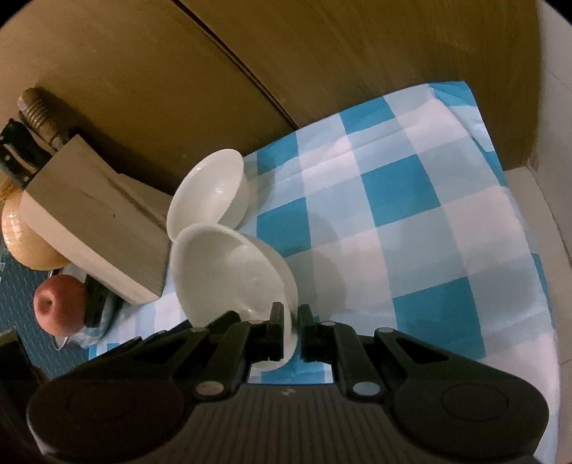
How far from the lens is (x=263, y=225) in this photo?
25.7 cm

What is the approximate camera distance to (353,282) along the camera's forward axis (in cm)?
18.6

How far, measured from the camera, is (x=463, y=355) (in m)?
0.13

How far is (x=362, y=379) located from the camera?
6.0 centimetres

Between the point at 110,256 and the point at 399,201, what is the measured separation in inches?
11.76

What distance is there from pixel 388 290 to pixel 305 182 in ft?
0.43

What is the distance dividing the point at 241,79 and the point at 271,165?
104 millimetres

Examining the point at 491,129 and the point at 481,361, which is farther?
the point at 491,129

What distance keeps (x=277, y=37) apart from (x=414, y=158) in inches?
6.63

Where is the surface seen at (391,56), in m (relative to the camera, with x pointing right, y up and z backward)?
(0.105, 0.195, -0.201)

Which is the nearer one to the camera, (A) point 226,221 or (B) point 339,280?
(B) point 339,280

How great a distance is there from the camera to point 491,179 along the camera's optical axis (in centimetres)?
15.3

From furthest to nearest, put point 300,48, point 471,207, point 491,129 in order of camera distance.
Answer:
point 491,129 > point 300,48 > point 471,207

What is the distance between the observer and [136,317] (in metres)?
0.33

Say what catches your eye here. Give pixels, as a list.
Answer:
- onion [21, 239]
- red apple [59, 303]

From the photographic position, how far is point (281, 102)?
258 mm

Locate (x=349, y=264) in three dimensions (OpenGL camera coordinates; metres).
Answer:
(0.046, -0.011, -0.194)

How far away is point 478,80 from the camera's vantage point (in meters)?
0.20
